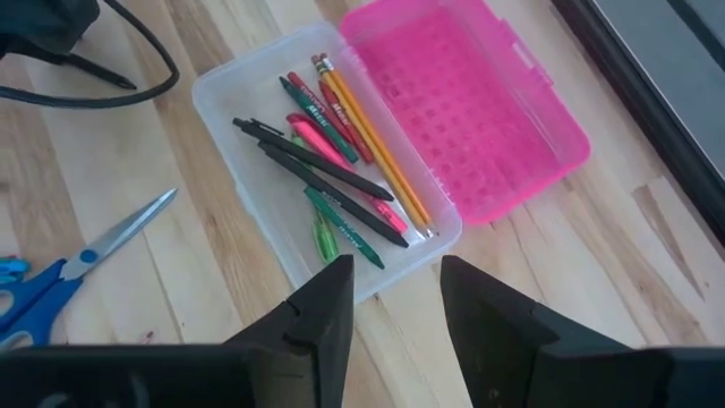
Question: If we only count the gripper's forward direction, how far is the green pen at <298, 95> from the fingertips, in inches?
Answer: Roughly 9.3 inches.

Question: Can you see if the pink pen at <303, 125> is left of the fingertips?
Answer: Yes

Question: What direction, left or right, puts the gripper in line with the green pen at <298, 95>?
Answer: Going by the photo, left.

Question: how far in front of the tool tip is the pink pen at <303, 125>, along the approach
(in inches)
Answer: Approximately 8.5 inches.

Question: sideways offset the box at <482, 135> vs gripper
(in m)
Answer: That's 0.095 meters right.

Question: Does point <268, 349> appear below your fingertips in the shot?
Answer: Yes.

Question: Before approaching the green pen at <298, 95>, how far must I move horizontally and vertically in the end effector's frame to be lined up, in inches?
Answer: You'd move 2.7 inches left and 1.3 inches up.

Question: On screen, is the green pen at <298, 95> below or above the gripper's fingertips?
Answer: The green pen at <298, 95> appears above the gripper's fingertips in the picture.

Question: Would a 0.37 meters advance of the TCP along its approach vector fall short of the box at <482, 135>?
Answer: No

